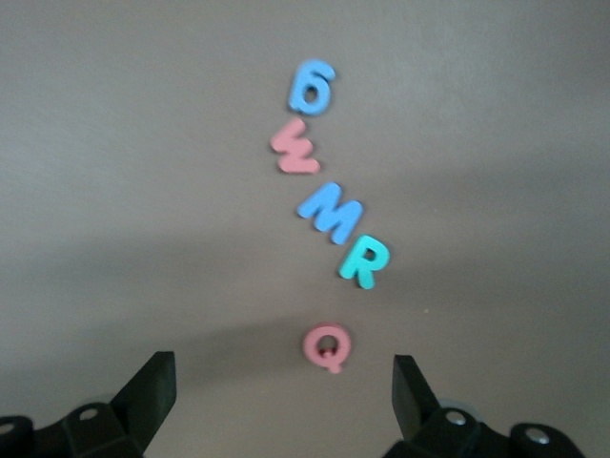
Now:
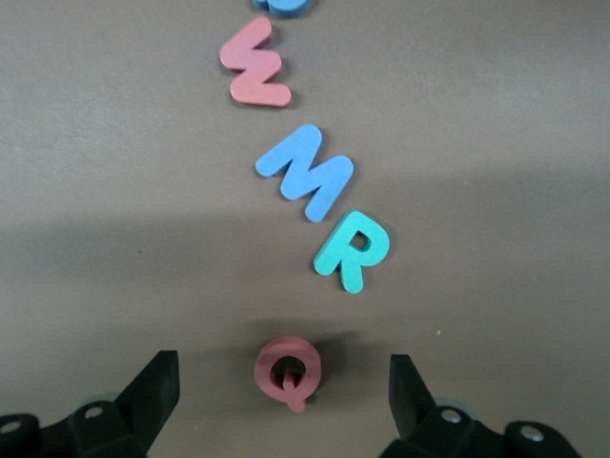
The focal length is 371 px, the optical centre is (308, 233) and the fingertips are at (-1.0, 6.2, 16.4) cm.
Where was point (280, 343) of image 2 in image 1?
[321, 327]
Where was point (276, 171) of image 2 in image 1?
[311, 213]
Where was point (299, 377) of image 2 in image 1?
[334, 349]
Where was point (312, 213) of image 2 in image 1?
[336, 238]
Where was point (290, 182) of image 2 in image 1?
[321, 220]
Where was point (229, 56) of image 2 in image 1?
[276, 143]
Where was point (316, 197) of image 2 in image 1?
[339, 228]
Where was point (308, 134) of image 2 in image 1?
[330, 188]
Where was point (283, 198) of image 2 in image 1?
[316, 230]
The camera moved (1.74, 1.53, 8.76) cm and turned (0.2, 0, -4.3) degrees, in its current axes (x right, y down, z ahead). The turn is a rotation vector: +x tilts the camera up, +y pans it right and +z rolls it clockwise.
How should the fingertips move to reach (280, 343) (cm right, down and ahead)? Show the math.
In image 1: (321, 327)
Lens distortion: small
Without the rotation = (321, 327) rotated by (-0.2, 0, 4.3) degrees = (314, 329)
Shift in x = 314 - 280 = 34 px
Pixels from centre = 314 - 308 = 6 px
Depth = (focal length * move right - pixels from centre * move ahead) / shift = (371 * 1.74 - 6 * 8.76) / 34 = (645.54 - 52.56) / 34 = 592.98 / 34 = 17.4 cm
Right of the camera = (x - centre x) * depth / focal length = (280 - 308) * 17.4 / 371 = -1.3 cm
Down from the camera = (y - centre y) * depth / focal length = (343 - 233) * 17.4 / 371 = 5.2 cm
From the fingertips = (right, down, depth) - fingertips = (-1.3, 5.2, 17.4) - (-1.0, 6.2, 16.4) = (-0.3, -1.0, 1.0) cm
Would the fingertips close on that exact spot? maybe
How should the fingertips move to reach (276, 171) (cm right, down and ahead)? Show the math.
In image 1: (311, 213)
Lens distortion: small
Without the rotation = (311, 213) rotated by (-0.2, 0, 4.3) degrees = (312, 215)
Shift in y = 215 - 171 = 44 px
Pixels from centre = 215 - 233 = -18 px
Depth = (focal length * move down - pixels from centre * move ahead) / shift = (371 * 1.53 - (-18) * 8.76) / 44 = (567.63 - (-157.68)) / 44 = 725.31 / 44 = 16.5 cm
Right of the camera = (x - centre x) * depth / focal length = (276 - 308) * 16.5 / 371 = -1.4 cm
Down from the camera = (y - centre y) * depth / focal length = (171 - 233) * 16.5 / 371 = -2.8 cm
From the fingertips = (right, down, depth) - fingertips = (-1.4, -2.8, 16.5) - (-1.0, 6.2, 16.4) = (-0.4, -9.0, 0.1) cm
Would the fingertips close on that exact spot? no
